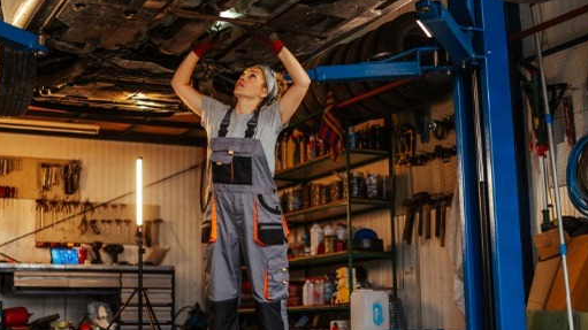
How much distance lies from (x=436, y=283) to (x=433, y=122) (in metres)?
1.22

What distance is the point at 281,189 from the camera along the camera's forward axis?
28.5 ft

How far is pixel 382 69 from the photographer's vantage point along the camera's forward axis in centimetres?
474

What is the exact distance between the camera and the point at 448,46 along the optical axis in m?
4.54

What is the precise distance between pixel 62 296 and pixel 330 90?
4017 millimetres

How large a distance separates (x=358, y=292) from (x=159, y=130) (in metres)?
4.14

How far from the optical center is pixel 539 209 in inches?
221

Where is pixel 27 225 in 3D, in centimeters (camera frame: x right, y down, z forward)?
(-289, 66, 922)

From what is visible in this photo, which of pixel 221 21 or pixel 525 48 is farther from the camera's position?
pixel 525 48

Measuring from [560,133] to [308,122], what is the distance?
260 centimetres

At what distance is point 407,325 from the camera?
22.5 feet

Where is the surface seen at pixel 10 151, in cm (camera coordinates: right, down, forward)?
(-309, -15, 928)

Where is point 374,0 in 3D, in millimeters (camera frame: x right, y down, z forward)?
(406, -832, 4410)

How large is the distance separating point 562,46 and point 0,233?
20.2 feet

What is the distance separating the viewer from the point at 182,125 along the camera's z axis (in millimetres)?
9613

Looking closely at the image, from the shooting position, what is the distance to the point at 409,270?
6.88m

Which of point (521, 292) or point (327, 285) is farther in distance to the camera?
point (327, 285)

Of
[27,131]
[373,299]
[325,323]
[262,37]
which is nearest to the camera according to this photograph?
[262,37]

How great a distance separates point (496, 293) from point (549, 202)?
52.2 inches

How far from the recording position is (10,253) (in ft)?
29.8

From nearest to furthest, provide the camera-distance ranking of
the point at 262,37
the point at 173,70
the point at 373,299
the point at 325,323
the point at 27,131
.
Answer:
1. the point at 262,37
2. the point at 173,70
3. the point at 373,299
4. the point at 325,323
5. the point at 27,131

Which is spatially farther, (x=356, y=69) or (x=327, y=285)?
(x=327, y=285)

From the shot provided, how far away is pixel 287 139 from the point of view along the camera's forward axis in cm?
823
